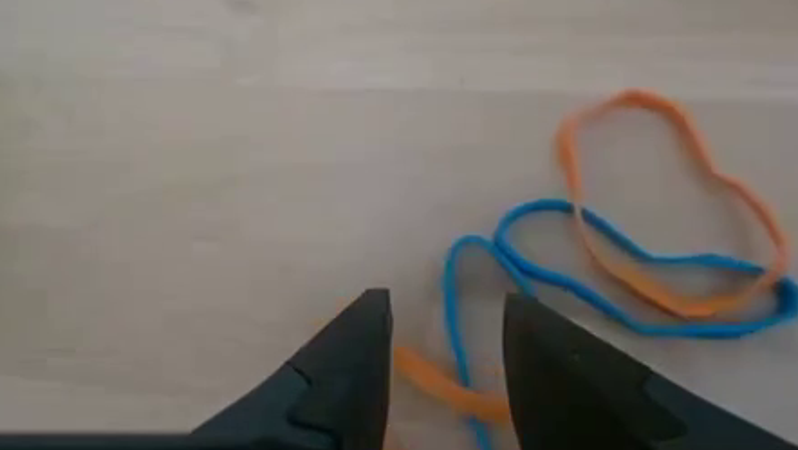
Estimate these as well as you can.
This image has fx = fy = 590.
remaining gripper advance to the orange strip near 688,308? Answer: about 37 mm
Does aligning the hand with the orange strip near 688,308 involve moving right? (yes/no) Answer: yes
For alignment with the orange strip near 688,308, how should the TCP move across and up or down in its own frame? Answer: right by 65 mm; down by 21 mm
